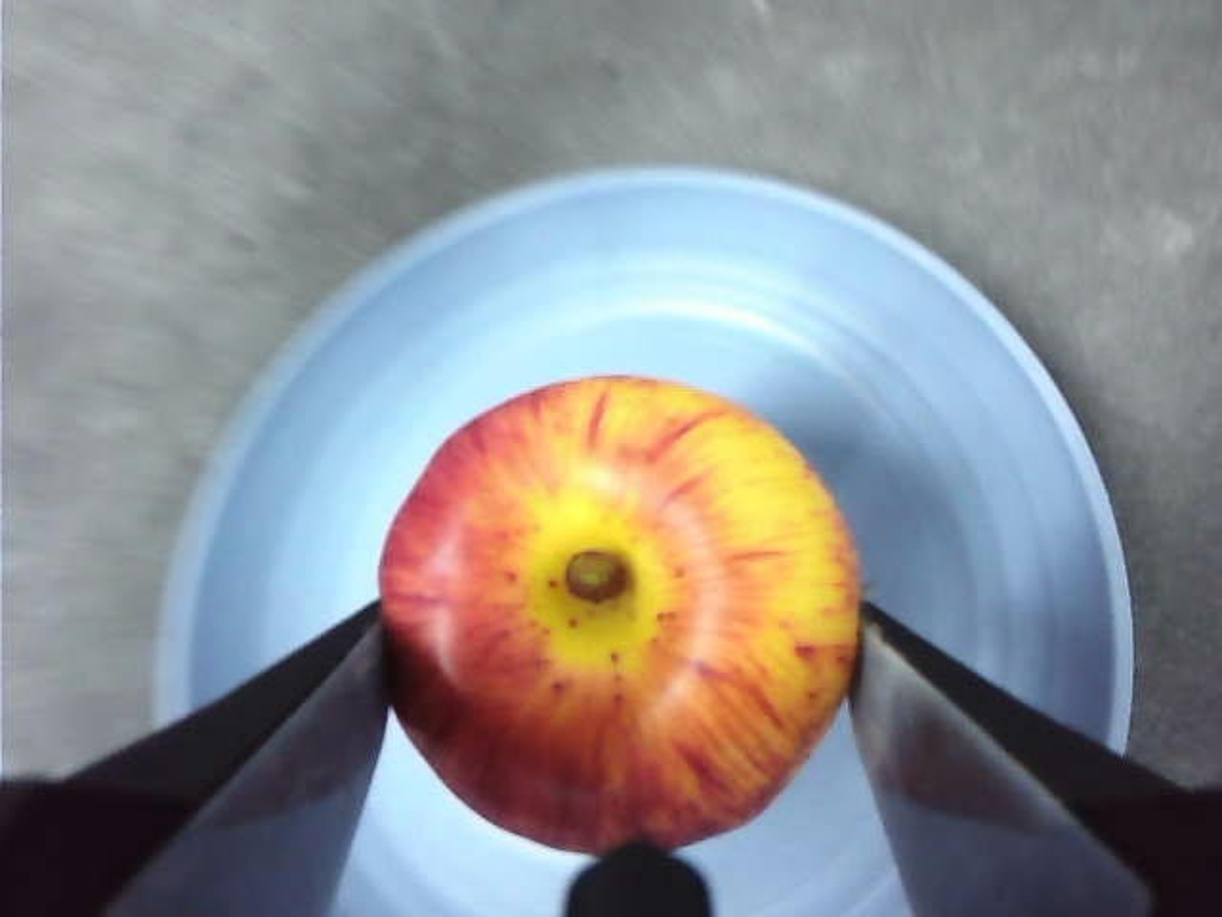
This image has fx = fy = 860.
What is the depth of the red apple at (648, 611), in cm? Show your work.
True size: about 6.4 cm
Endpoints: (389, 635), (857, 592)
Size in the image = sqrt((857 - 389)^2 + (635 - 592)^2) = 470 px
Distance = focal length * true size / size in the image = 860 * 6.4 / 470 = 11.7 cm
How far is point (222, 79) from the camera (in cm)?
29.8
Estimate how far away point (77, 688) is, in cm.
24.0
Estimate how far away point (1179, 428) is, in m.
0.188
